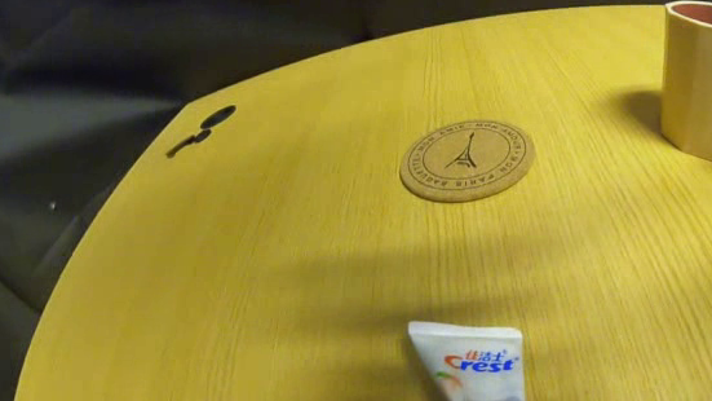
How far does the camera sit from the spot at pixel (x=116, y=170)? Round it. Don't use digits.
sixty-six centimetres
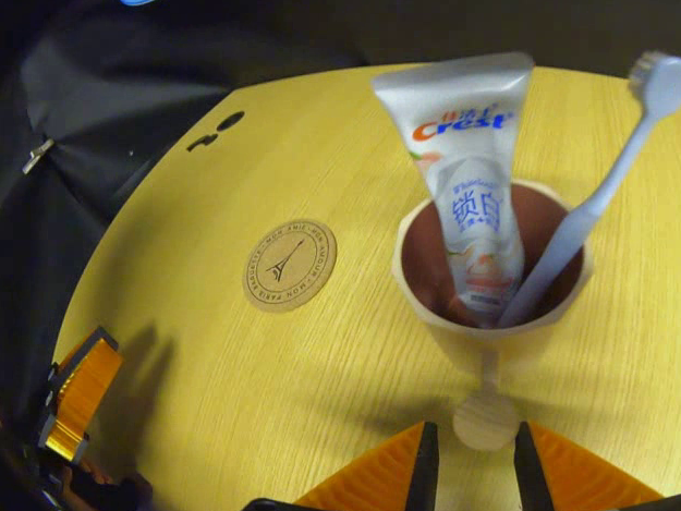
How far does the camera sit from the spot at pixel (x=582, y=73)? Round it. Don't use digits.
thirty centimetres
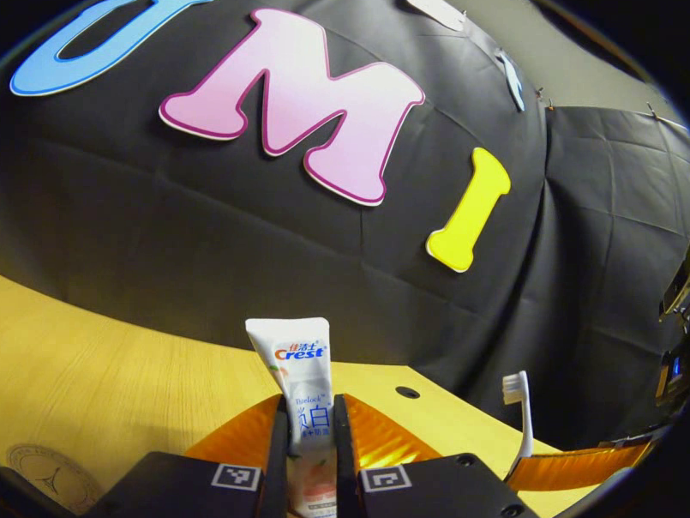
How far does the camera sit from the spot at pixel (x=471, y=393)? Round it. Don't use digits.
sixty-six centimetres
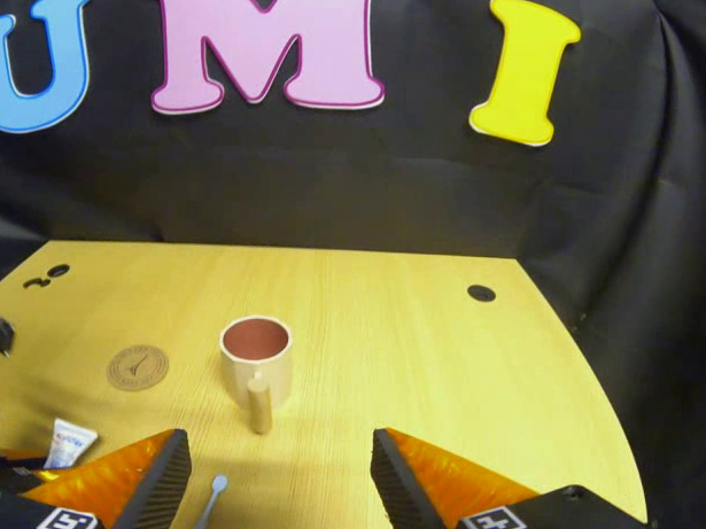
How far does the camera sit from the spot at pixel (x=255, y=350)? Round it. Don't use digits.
forty-one centimetres
